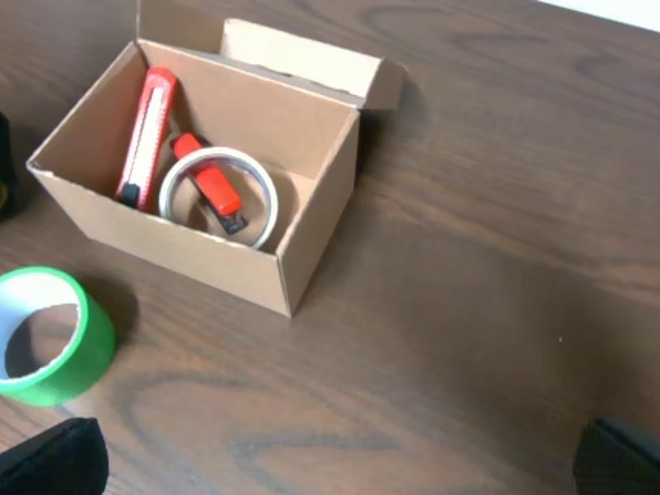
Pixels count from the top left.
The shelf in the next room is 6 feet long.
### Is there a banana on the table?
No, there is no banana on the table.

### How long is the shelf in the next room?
6 feet

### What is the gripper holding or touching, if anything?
The gripper isn't holding or touching anything.

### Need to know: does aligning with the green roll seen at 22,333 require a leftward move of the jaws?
Yes

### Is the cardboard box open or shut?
Open

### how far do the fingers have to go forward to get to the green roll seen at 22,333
Approximately 25.6 centimeters

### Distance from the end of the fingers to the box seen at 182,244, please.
Approximately 27.2 centimeters

